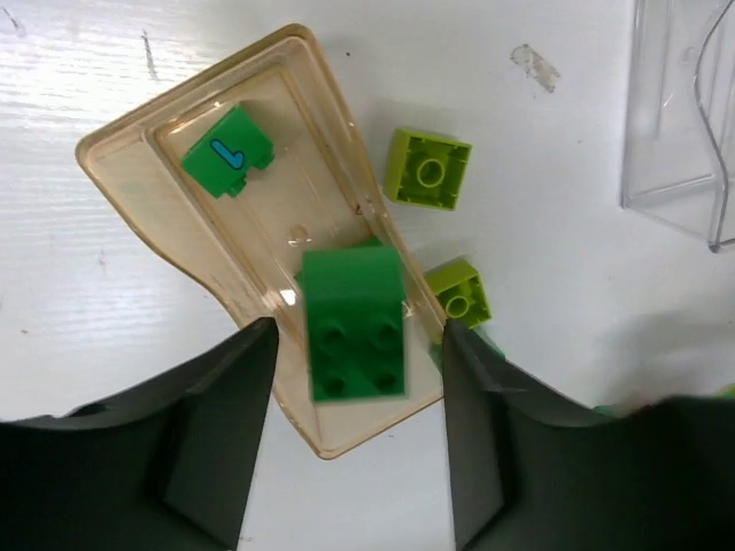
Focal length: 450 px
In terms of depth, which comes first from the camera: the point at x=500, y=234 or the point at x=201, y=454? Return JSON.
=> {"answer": "point at x=201, y=454"}
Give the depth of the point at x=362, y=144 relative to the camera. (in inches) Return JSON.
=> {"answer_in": 8.3}
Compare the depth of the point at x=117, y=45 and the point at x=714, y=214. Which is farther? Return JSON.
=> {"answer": "point at x=714, y=214"}
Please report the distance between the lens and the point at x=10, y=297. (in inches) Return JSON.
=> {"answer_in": 8.1}
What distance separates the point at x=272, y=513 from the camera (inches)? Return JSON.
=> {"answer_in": 11.8}
